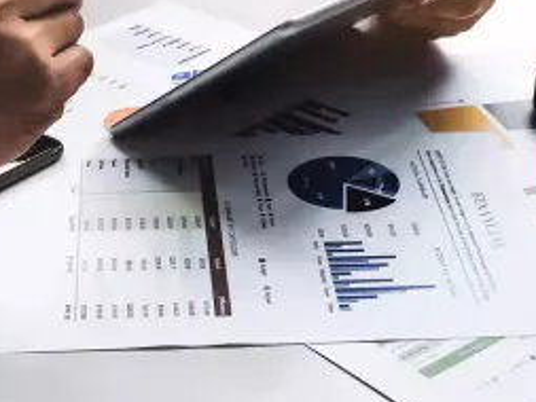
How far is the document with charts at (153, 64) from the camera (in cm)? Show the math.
Endpoints: (49, 133), (223, 18)
True size ≈ 16.5 cm
Apparent size = √((223 - 49)² + (133 - 18)²) = 209 px
Focal length ≈ 1230 px
Depth = focal length · true size / apparent size = 1230 · 16.5 / 209 = 97.1 cm
